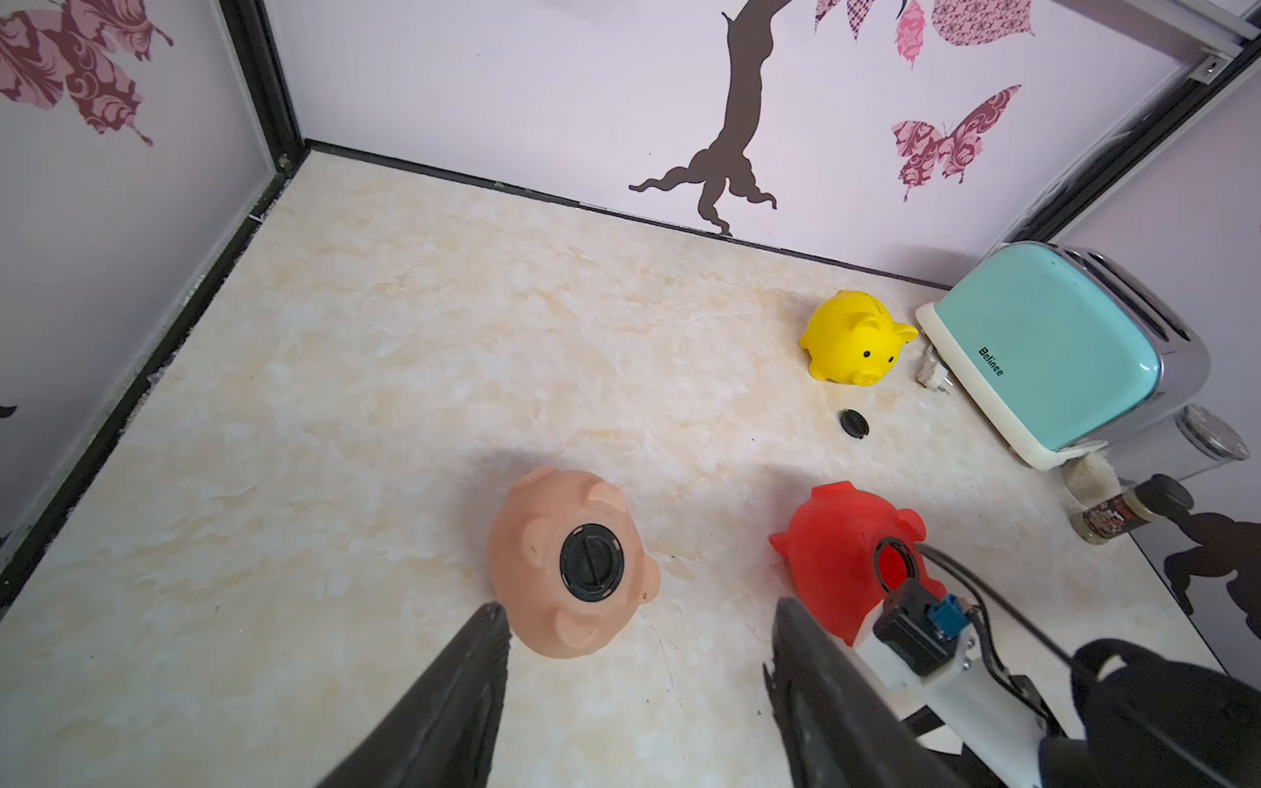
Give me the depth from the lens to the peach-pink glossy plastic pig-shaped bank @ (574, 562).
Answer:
28.0 cm or so.
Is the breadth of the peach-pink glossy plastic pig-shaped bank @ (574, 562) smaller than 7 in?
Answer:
Yes.
